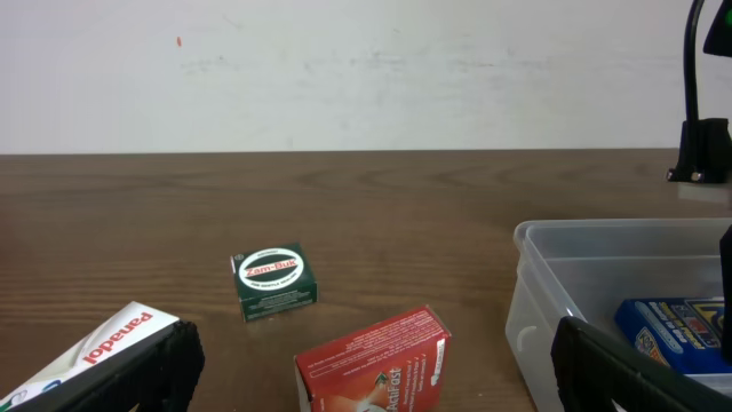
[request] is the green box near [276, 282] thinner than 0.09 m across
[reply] Yes
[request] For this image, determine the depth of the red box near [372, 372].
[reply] 19.5 cm
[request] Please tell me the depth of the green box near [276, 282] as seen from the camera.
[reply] 31.3 cm
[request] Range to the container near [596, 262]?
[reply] 29.1 cm
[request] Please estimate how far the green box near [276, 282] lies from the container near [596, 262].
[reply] 25.9 cm
